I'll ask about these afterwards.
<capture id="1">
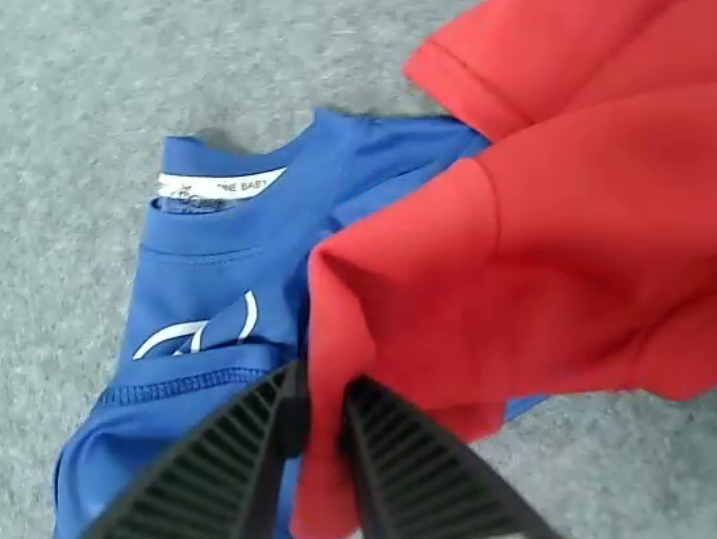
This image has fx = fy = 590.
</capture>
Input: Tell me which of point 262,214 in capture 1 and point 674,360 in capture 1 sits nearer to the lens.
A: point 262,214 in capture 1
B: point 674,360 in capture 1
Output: B
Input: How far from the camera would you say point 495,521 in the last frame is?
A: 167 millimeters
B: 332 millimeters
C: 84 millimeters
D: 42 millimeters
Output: C
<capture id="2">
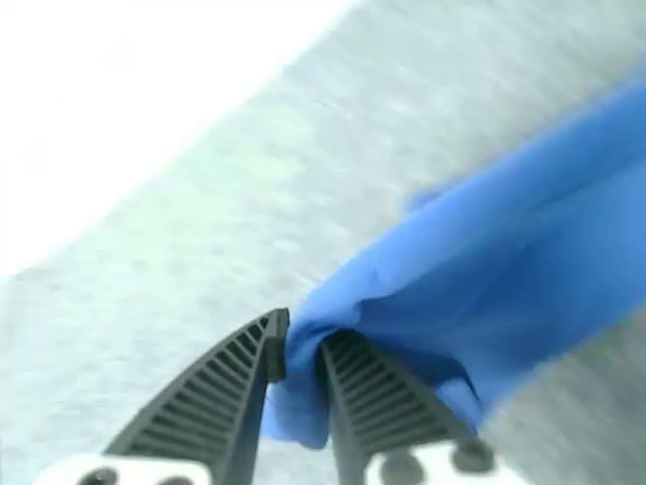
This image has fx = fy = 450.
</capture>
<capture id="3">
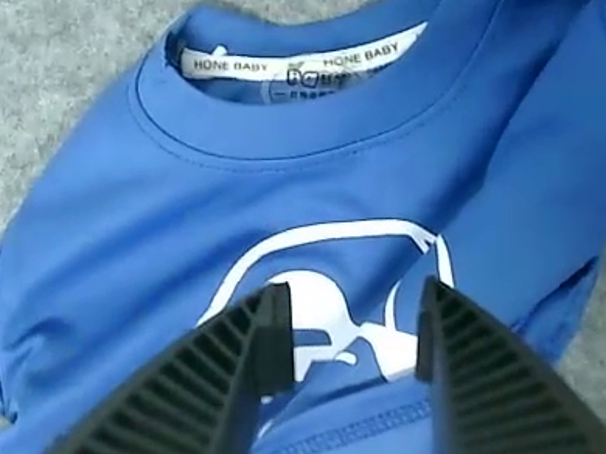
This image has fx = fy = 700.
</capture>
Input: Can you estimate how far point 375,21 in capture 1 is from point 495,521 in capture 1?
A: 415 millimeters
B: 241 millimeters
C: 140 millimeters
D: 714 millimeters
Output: B
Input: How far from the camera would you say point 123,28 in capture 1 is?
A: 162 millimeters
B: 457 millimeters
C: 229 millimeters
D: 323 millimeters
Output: D
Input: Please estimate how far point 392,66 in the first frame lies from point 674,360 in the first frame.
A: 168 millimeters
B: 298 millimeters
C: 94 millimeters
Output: A
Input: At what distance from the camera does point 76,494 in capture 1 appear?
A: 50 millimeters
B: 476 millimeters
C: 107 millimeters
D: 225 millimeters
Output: D
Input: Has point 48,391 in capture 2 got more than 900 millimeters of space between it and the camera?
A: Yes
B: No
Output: B
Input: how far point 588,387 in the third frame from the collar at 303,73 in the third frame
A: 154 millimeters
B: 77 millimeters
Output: A
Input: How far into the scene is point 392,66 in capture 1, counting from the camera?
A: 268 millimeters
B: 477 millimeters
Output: A
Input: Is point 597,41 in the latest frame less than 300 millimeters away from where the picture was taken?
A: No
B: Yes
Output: B
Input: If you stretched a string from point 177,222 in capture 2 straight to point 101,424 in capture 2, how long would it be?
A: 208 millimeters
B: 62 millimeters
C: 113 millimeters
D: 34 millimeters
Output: A
